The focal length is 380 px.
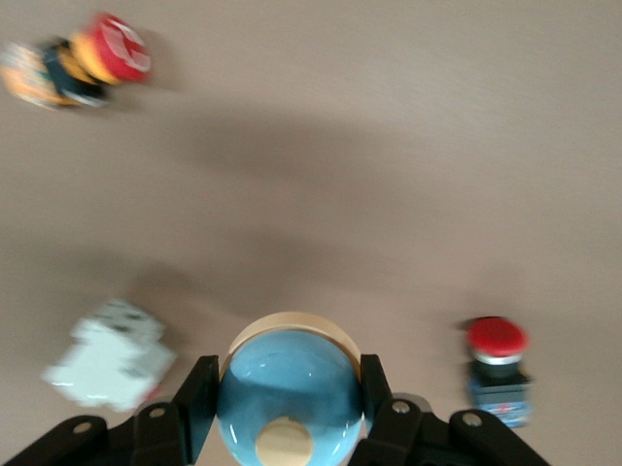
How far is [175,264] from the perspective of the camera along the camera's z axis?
0.289 metres

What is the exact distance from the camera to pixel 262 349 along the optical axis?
14.6cm

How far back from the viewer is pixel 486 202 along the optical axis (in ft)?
0.827

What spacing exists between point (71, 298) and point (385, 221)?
10.32 inches

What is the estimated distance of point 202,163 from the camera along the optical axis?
262mm

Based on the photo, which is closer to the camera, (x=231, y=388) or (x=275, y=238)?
(x=231, y=388)

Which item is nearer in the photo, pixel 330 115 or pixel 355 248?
pixel 330 115

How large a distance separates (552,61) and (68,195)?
34.1 cm

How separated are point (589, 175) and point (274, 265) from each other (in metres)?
0.220

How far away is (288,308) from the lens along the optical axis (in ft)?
0.956

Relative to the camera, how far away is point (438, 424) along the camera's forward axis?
0.111 metres

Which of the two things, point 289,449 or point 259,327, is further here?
point 259,327

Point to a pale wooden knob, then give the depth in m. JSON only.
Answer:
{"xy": [285, 444], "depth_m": 0.130}

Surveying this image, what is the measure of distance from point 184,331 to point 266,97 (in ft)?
0.641

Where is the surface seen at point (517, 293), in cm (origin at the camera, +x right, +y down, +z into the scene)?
(14.7, 4.3, 26.9)

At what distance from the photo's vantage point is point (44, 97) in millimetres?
233

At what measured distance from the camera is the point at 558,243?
255mm

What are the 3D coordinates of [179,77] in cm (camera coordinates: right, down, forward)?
(-8.9, -10.4, 24.7)
